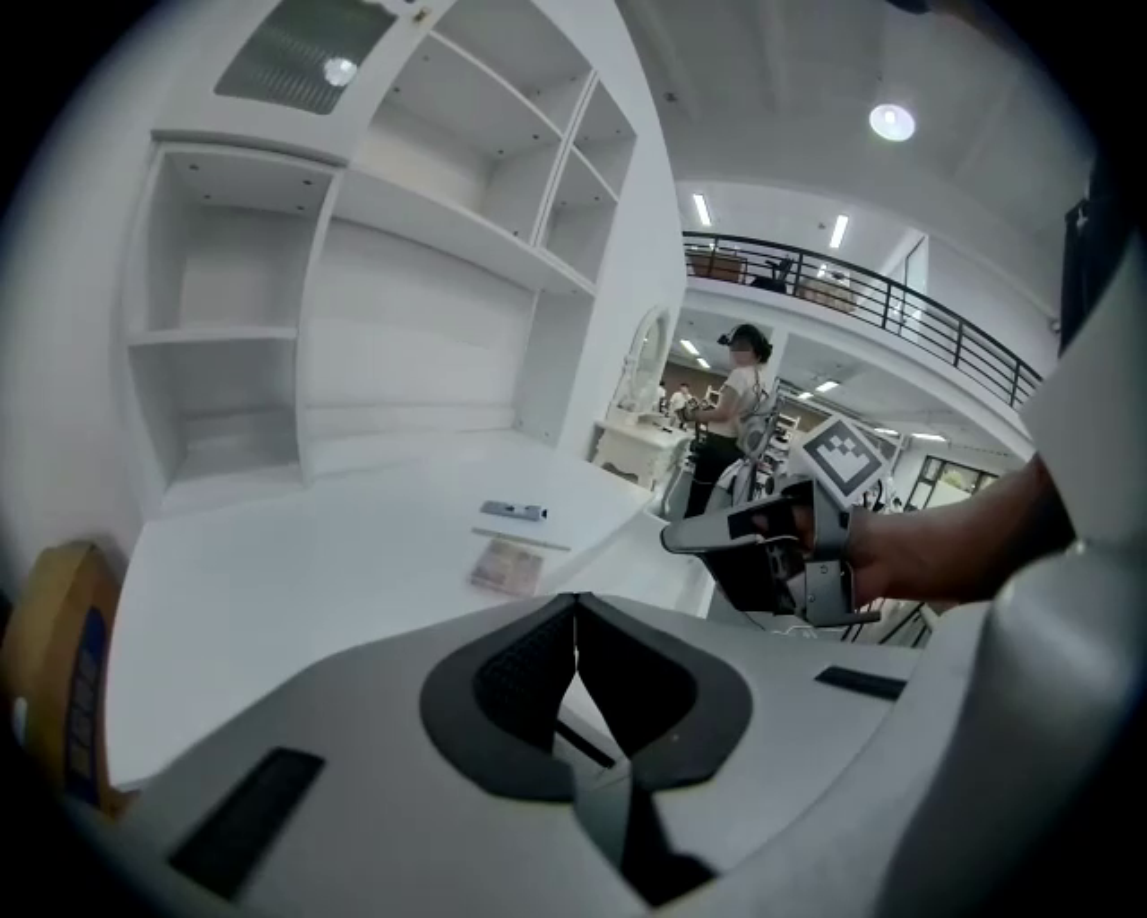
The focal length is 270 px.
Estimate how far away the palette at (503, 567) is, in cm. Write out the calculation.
Physical size ≈ 8.8 cm
Edge pixels: (478, 558), (539, 580)
Size in the image = √((539 - 478)² + (580 - 558)²) = 65 px
Distance = focal length · physical size / size in the image = 270 · 8.8 / 65 = 36.6 cm
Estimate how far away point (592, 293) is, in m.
0.745
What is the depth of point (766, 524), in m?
0.182
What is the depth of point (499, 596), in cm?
29.9
